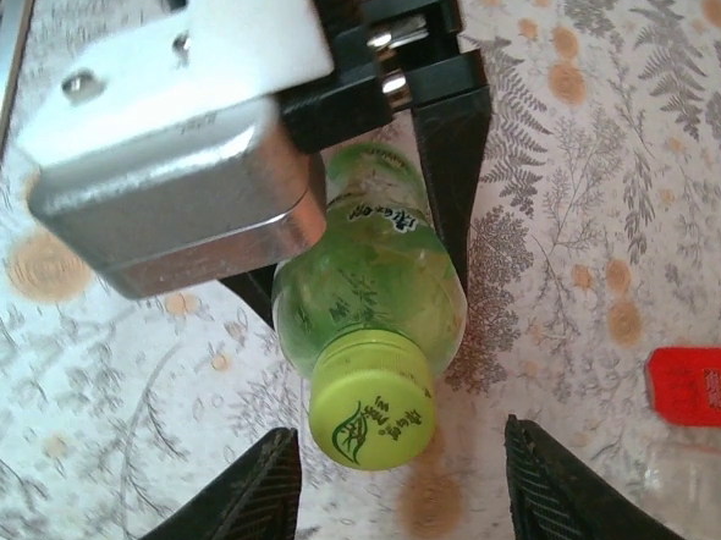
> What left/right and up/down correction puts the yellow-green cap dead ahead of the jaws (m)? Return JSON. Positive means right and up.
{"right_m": -0.007, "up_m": 0.004}
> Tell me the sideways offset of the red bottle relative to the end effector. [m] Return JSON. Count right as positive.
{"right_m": 0.223}
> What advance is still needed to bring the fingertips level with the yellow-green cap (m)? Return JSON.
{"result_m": 0.009}
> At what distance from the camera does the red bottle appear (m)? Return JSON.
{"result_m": 0.347}
